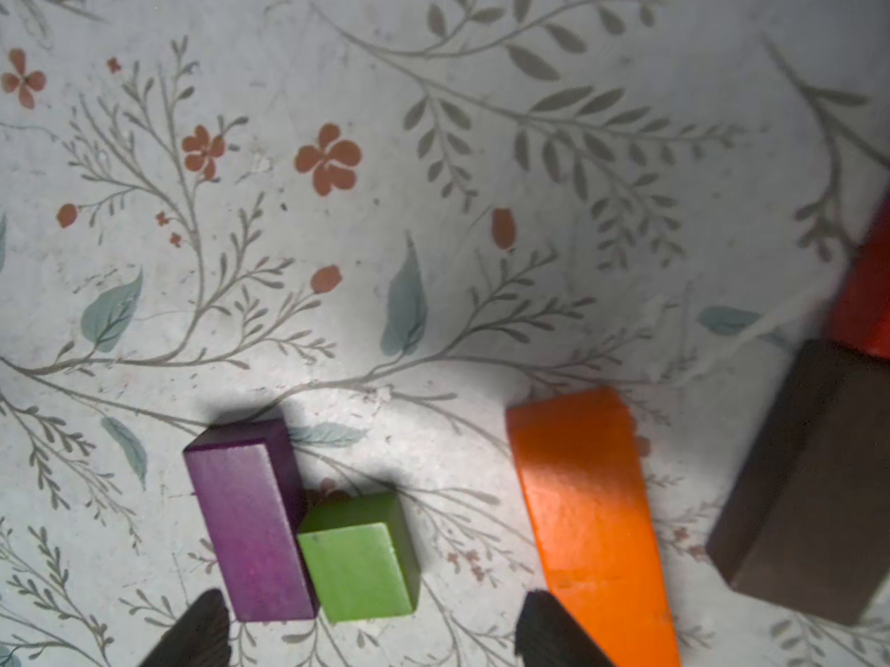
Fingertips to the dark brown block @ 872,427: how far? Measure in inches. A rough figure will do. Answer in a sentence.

The dark brown block @ 872,427 lies roughly 4 in from the fingertips.

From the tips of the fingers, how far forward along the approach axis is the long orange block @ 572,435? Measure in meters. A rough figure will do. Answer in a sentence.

Measured along the approach axis, the fingertips are short of the long orange block @ 572,435 by 0.03 m.

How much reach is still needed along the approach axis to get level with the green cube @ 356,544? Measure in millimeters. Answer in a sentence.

In the pointing direction, the distance still to close between the jaws and the green cube @ 356,544 is 36 mm.

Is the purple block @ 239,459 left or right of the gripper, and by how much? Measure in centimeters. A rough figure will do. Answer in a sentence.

The left/right gap between the gripper fingers and the purple block @ 239,459 measures 4 cm to the left.

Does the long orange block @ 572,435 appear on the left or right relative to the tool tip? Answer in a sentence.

Relative to the end effector, the long orange block @ 572,435 falls on the right.

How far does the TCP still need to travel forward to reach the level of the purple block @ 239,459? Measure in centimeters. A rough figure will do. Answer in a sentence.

The purple block @ 239,459 lies ahead of the gripper tips, along the gripper axis, by 5 cm.

